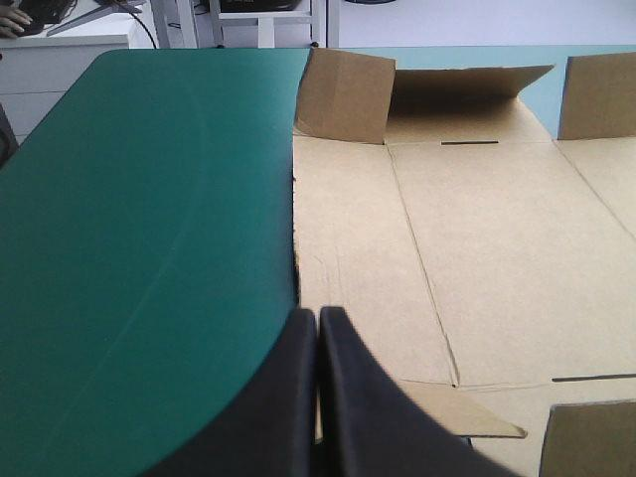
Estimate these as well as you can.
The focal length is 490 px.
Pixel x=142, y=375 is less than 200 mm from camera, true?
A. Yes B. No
B. No
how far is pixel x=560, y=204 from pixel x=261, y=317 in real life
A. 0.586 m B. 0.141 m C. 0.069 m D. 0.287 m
D. 0.287 m
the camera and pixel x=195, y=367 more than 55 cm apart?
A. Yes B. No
B. No
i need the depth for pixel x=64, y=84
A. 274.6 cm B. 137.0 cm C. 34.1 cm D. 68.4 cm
B. 137.0 cm
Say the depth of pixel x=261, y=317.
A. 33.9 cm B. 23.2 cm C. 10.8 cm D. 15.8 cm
A. 33.9 cm
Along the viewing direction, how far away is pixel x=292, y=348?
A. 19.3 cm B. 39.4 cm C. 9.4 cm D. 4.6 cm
C. 9.4 cm
